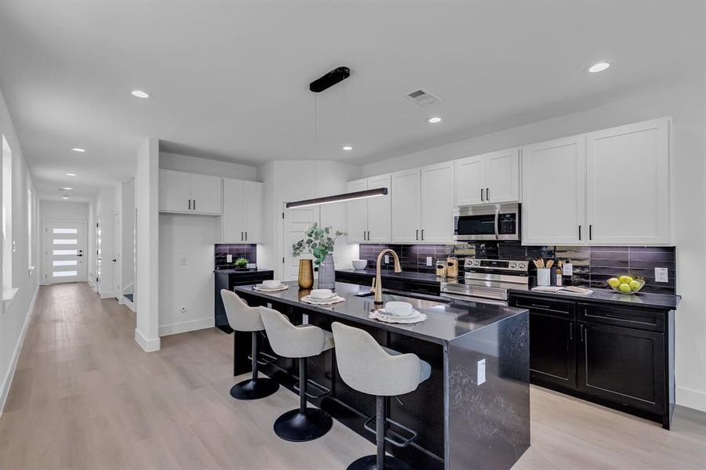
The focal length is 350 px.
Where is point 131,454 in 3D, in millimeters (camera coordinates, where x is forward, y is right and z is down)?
(2334, -1488, 1475)

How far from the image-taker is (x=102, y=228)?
8.91 metres

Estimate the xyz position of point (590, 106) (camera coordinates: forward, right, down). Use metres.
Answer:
(3.40, 2.32, -1.25)

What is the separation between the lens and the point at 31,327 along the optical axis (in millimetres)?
5566

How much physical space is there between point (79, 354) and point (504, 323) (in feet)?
16.2

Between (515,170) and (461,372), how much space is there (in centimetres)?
271

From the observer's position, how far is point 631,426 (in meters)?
2.63

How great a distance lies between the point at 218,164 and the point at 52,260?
9.42 metres

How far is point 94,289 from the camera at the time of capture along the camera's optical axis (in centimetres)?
988

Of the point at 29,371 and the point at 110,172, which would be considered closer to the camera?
the point at 29,371

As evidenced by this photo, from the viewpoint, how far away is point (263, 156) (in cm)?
537

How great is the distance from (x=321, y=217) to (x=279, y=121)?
204cm

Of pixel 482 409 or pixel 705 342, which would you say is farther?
pixel 705 342

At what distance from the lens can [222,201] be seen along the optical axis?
5.44 metres

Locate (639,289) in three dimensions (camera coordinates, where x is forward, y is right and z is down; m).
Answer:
(3.07, 2.53, 0.48)

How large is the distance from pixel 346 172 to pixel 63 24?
4.12m

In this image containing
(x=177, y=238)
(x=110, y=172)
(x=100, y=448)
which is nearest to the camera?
(x=100, y=448)

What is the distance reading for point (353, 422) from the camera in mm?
2613

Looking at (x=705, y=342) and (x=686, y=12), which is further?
(x=705, y=342)

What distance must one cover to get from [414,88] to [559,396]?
305 cm

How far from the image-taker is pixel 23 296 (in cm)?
497

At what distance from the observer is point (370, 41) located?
2.31m

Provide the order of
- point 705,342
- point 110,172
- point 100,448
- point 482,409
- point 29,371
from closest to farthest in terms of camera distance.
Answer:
point 482,409 < point 100,448 < point 705,342 < point 29,371 < point 110,172
